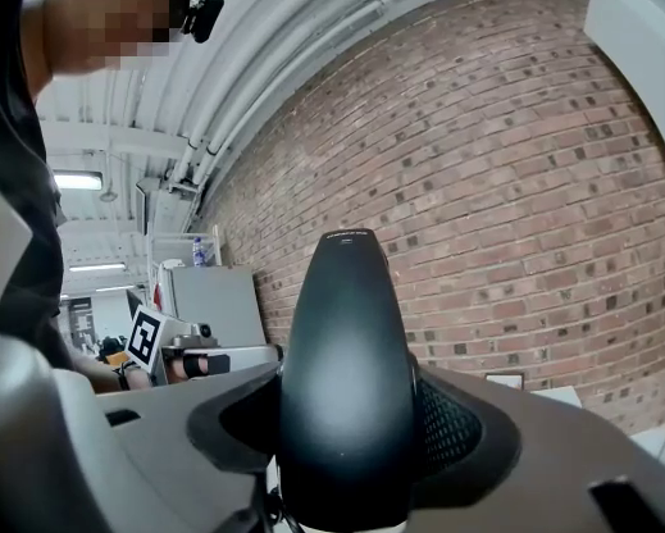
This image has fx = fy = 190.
- What's the distance to point x=402, y=186 from the camera position? I need it in cm. Leave out the unit.
= 67.6
- Range to point x=333, y=186? I need it in cm. Leave out the unit.
= 88.9
- Work out how far point x=214, y=136 is from the camera's viewpoint. I need it in cm. Leave out the unit.
= 125.3
- What depth would a depth sensor at the camera report for point x=463, y=327? I need it in cm. Leave out the unit.
= 55.5
- camera to point x=527, y=317 distance pls
I need it in cm. Leave out the unit.
= 41.8
- Under 84 cm from the camera, point x=228, y=169?
= Nope.
